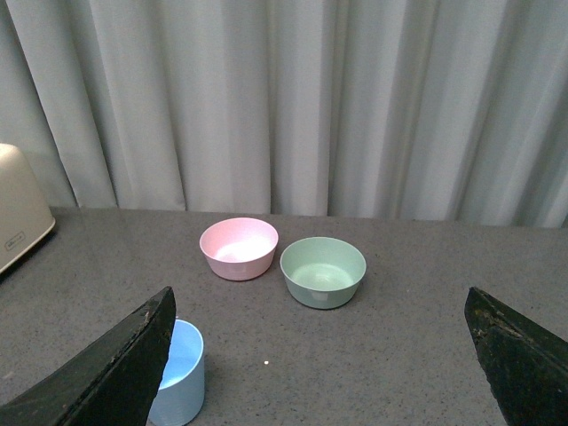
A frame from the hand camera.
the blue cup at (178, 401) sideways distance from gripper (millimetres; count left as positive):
+103
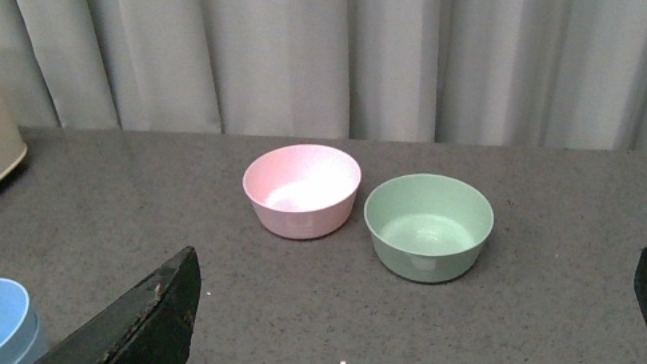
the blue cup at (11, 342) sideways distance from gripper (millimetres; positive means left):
+217
